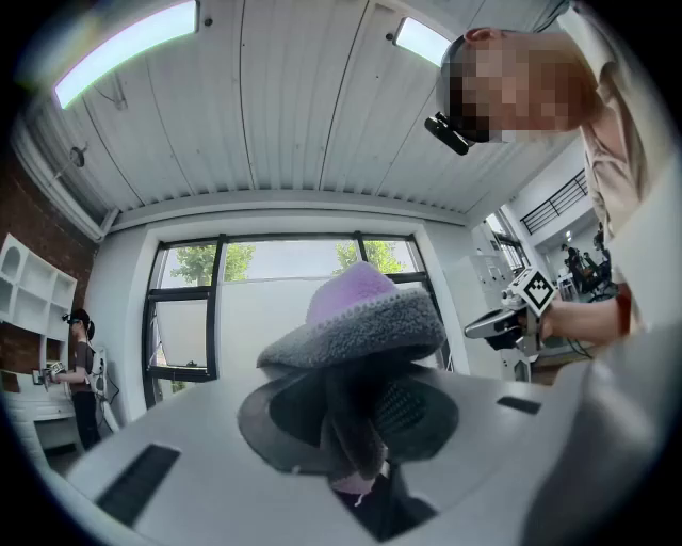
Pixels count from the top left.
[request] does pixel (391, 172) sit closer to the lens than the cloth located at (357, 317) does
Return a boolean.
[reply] False
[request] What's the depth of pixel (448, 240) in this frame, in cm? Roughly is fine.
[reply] That's 215 cm.
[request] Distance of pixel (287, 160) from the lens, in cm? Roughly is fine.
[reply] Roughly 132 cm.
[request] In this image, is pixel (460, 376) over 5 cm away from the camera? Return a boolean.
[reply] True
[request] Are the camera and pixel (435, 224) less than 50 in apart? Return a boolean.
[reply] False
